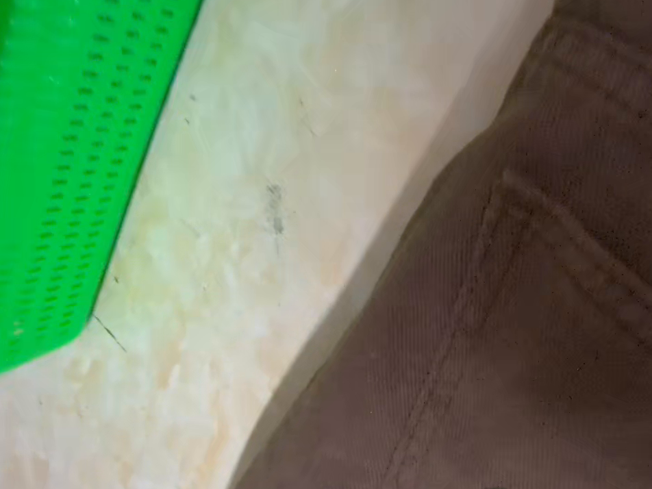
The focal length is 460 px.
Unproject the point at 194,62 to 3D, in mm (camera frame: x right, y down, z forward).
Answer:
(-60, -83, 261)

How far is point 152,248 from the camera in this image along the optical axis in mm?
299

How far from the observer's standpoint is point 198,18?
0.839 ft

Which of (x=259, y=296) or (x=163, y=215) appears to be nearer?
(x=259, y=296)

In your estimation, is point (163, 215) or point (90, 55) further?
point (163, 215)

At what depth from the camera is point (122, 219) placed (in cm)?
31.3

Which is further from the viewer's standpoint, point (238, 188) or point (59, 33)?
point (238, 188)

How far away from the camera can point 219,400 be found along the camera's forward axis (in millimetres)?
270

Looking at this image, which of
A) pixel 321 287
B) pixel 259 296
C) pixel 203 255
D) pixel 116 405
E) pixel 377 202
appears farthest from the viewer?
pixel 116 405

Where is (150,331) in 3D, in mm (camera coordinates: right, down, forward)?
(-98, 49, 308)

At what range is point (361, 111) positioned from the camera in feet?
0.635

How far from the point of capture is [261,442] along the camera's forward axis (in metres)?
0.249

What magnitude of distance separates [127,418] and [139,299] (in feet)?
0.255

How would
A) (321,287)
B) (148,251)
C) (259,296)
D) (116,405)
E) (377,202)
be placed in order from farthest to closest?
1. (116,405)
2. (148,251)
3. (259,296)
4. (321,287)
5. (377,202)

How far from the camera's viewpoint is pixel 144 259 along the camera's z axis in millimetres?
305

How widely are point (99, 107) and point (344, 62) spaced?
11.4 centimetres

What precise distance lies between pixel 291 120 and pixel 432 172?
0.076 metres

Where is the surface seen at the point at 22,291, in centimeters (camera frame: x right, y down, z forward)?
(-14.4, 2.4, 28.0)

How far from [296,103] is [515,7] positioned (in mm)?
103

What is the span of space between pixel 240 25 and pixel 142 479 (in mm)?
263

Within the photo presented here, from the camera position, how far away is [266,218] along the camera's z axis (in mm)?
235

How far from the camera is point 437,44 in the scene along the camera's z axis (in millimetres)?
168

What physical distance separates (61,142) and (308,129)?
10.7 centimetres
